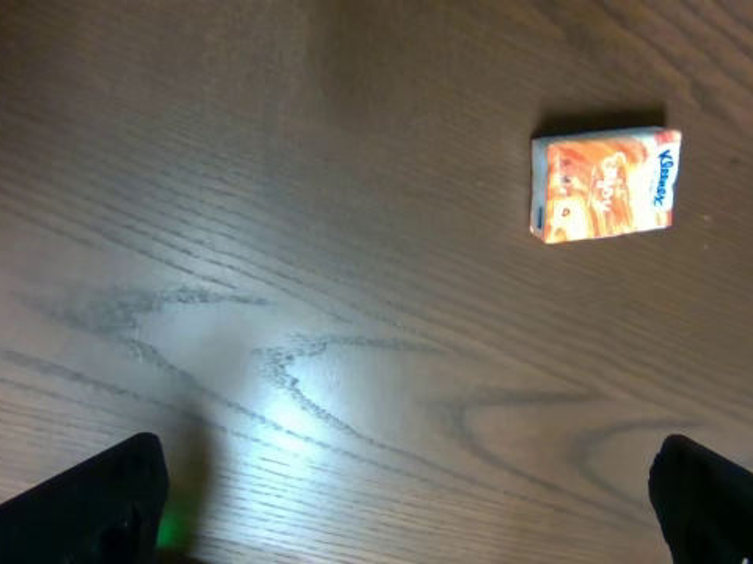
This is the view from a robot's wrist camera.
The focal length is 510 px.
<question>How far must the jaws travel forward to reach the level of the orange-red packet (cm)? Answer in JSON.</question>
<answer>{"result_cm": 18.5}</answer>
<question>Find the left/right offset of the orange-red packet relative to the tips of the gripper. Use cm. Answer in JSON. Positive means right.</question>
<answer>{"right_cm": 10.0}</answer>
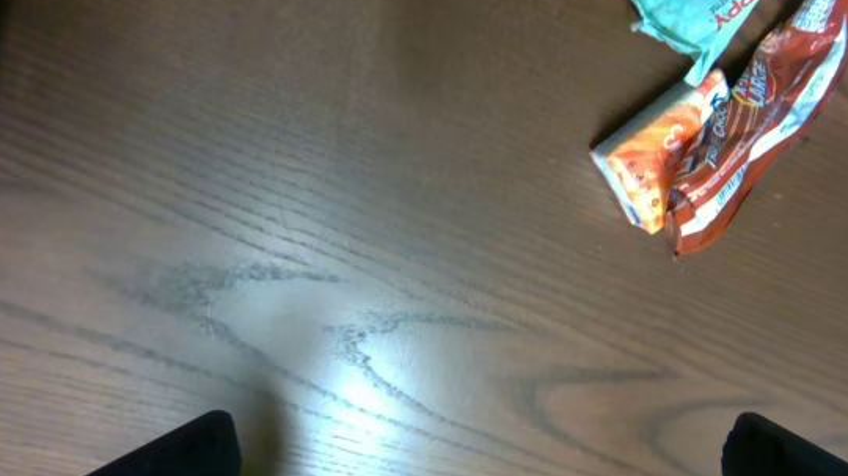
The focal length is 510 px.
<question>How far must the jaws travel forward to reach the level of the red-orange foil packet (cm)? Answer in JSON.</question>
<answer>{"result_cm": 19.3}</answer>
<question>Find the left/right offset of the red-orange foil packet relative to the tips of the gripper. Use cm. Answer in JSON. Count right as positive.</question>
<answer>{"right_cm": 15.2}</answer>
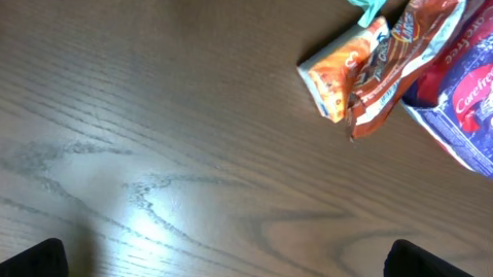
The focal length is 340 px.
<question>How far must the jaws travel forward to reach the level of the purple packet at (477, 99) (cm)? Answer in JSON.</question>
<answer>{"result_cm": 16.9}</answer>
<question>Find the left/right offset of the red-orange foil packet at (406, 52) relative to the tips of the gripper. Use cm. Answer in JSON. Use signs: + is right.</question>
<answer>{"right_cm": 13.5}</answer>
